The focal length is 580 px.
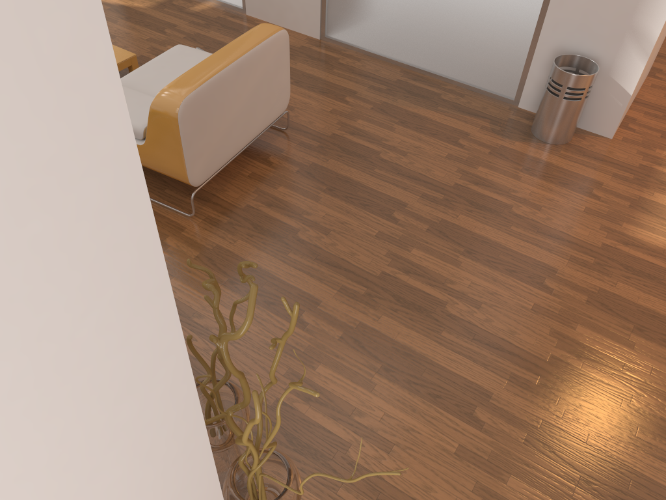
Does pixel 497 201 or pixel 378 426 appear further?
pixel 497 201

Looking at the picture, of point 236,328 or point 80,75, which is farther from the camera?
point 236,328

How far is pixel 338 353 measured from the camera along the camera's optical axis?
234cm

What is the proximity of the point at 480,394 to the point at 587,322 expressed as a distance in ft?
2.11

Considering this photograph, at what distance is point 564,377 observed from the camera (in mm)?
2297

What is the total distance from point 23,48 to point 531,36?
352 centimetres

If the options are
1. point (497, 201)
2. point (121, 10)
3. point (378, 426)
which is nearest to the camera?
point (378, 426)

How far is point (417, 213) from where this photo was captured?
2.96 meters

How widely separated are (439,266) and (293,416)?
1.01 metres

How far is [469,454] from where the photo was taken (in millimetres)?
2057

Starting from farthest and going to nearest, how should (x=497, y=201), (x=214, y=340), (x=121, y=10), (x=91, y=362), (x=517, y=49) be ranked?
(x=121, y=10)
(x=517, y=49)
(x=497, y=201)
(x=214, y=340)
(x=91, y=362)

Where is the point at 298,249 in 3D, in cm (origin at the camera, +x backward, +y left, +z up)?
(-274, 16, 0)

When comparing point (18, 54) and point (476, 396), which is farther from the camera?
point (476, 396)

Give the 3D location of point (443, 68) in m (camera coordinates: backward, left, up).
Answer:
(-3.88, -0.74, 1.22)

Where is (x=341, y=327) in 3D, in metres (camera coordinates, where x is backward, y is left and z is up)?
(-2.43, -0.04, -0.32)

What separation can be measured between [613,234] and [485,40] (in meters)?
1.49

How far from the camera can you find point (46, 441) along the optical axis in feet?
1.99

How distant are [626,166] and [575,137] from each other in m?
0.35

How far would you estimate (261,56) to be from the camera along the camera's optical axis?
284cm

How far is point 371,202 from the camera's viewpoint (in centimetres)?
301

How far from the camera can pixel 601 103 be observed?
3.41 metres

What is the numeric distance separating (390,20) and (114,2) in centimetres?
229

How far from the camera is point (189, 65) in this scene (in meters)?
3.23
